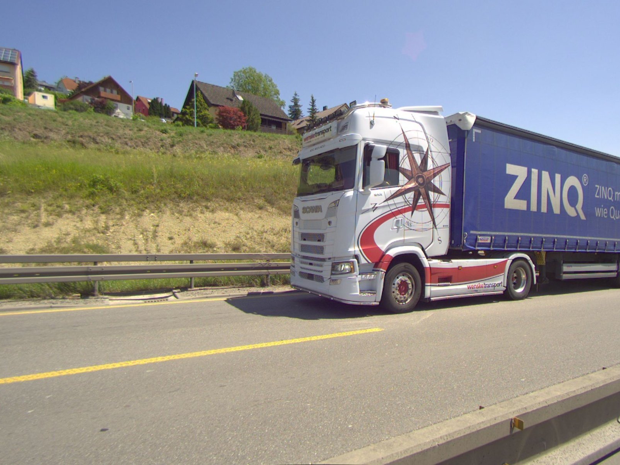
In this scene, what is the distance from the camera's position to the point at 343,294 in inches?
352

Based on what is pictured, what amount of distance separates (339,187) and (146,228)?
27.3 ft

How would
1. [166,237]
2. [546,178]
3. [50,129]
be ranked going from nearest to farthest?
1. [546,178]
2. [166,237]
3. [50,129]

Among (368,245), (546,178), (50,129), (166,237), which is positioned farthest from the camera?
(50,129)

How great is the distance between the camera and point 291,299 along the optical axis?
839cm

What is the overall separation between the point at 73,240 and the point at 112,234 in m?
1.16

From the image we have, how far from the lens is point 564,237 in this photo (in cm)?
1005

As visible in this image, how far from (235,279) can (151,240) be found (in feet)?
15.1

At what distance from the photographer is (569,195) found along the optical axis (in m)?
10.2

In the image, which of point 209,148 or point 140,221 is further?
point 209,148

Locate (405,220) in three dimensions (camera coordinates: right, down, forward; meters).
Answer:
(1.85, -0.23, 7.32)

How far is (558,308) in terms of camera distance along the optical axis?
7.78 m

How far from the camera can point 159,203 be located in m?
14.8

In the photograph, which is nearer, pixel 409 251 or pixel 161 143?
pixel 409 251

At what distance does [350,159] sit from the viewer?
30.5ft

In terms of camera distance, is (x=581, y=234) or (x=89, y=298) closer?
(x=89, y=298)

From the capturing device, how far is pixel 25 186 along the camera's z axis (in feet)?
43.3

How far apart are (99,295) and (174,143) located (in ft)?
88.3

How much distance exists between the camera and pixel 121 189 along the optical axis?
14.7 metres

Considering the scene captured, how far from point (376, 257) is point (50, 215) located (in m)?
11.1

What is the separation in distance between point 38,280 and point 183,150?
24.3 meters

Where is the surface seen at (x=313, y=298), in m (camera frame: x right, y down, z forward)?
(0.08, 1.42, 8.47)

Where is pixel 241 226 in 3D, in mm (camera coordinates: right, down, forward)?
(-2726, -239, 15319)
